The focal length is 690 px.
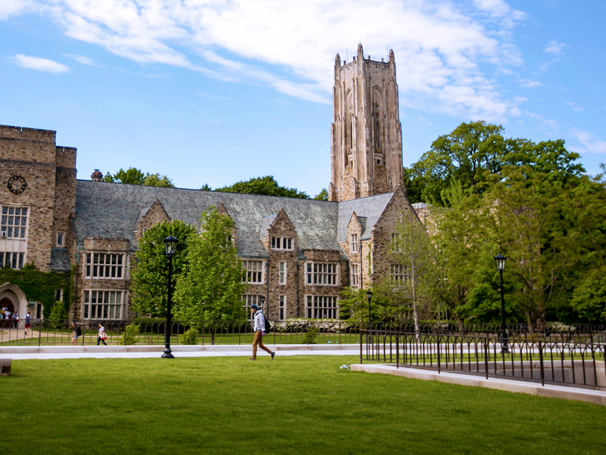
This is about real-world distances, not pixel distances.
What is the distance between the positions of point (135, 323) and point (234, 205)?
1597 cm

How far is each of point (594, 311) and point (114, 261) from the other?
28.1 metres

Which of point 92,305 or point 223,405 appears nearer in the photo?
point 223,405

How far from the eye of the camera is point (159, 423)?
8646 millimetres

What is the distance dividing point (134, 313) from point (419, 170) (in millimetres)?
42232

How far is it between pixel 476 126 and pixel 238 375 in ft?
185

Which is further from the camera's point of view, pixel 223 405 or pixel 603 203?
pixel 603 203

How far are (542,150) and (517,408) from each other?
53.5 m

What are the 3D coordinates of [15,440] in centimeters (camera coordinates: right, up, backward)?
(-318, -236, -731)

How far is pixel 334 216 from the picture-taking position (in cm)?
5661

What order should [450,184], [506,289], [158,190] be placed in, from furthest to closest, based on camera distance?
1. [450,184]
2. [158,190]
3. [506,289]

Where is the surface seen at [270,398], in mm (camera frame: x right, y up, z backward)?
(-542, -2827, -11386)

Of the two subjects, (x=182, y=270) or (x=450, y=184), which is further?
(x=450, y=184)

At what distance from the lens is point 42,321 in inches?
1479

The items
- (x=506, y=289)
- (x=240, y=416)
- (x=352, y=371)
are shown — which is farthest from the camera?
(x=506, y=289)

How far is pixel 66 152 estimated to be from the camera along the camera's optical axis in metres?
44.5

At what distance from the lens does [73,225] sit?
43264 mm

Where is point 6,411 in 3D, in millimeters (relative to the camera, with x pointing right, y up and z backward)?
(-4123, -2570, -9173)

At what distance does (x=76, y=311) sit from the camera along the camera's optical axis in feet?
134

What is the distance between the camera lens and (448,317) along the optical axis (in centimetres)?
4957

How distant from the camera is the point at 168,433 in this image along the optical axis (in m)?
7.92

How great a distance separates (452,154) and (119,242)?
3847 cm

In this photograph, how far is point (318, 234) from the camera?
2107 inches
